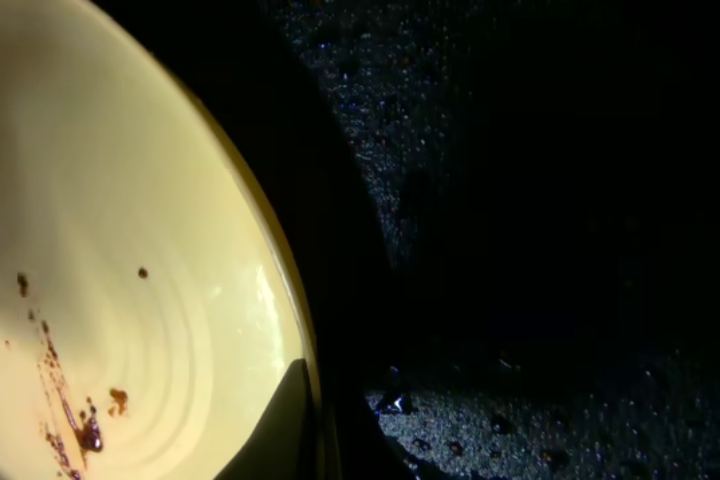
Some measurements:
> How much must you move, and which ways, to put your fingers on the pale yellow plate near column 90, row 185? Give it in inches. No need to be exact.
2 in to the left, 2 in up and 1 in forward.
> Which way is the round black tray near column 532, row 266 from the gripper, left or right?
Right.
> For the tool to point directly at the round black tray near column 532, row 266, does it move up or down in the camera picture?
Up.
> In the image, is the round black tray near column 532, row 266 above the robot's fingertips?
Yes.
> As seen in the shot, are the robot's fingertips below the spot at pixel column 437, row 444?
No.
